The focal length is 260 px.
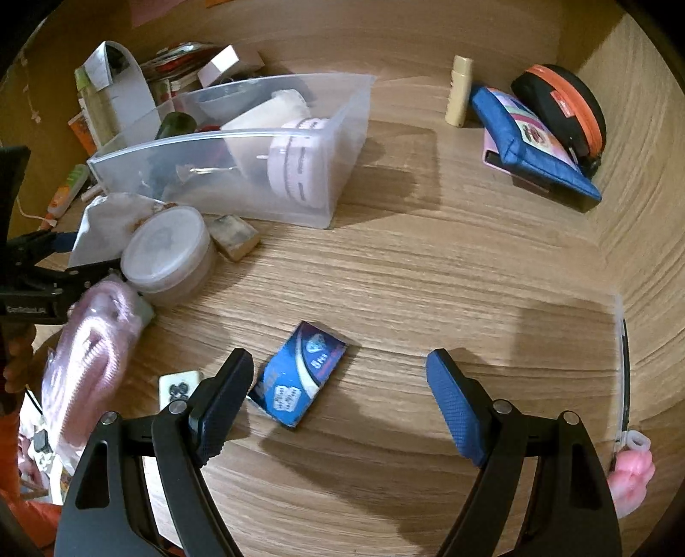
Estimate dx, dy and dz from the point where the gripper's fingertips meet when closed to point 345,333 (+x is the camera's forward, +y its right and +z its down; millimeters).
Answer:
(1, 3, -13)

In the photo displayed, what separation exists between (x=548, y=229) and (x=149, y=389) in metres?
0.310

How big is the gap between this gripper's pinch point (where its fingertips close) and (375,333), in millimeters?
22

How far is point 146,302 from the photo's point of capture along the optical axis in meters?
0.128

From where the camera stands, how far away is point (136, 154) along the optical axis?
139 mm

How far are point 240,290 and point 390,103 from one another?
338 millimetres

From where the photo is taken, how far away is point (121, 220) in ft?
0.467

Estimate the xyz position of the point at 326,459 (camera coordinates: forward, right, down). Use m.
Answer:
(0.096, -0.005, 0.074)

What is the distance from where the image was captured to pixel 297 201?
158 mm

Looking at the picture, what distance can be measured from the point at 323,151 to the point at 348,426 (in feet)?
0.429

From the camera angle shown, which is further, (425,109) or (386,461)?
(425,109)

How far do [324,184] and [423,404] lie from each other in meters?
0.125

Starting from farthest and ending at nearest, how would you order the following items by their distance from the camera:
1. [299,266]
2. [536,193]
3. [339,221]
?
1. [536,193]
2. [339,221]
3. [299,266]

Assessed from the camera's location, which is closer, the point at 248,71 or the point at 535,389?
the point at 535,389

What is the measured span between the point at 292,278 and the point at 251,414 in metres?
0.078

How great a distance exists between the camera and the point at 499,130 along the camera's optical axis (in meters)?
0.173

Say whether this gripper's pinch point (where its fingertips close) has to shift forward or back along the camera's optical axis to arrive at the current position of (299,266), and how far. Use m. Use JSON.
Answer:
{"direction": "forward", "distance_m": 0.027}

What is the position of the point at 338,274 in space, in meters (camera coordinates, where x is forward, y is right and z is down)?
(0.151, 0.000, -0.007)

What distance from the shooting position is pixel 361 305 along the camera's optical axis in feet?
0.456

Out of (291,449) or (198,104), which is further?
(198,104)

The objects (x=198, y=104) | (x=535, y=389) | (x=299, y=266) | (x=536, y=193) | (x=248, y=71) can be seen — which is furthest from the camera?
(x=248, y=71)

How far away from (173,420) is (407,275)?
13.4 cm

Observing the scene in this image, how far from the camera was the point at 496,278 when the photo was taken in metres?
0.145

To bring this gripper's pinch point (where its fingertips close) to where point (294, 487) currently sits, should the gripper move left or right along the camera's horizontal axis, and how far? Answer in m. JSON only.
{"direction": "left", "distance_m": 0.020}

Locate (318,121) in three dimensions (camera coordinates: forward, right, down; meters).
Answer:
(0.137, -0.012, -0.099)

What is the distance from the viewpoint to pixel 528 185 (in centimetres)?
20.5

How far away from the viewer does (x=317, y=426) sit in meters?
0.105
